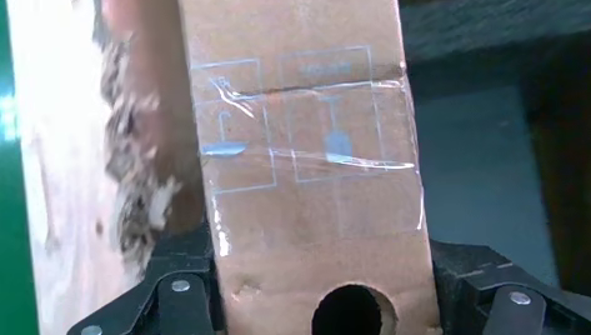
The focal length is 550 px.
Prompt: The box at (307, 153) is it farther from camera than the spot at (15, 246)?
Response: No.

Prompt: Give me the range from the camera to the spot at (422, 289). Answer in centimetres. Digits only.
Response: 13.5

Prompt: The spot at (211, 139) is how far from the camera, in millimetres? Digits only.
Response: 133

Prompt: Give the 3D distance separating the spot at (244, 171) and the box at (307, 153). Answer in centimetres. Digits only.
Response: 1.6

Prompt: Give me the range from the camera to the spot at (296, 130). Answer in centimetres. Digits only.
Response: 13.5

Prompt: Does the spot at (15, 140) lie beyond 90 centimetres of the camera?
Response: No.

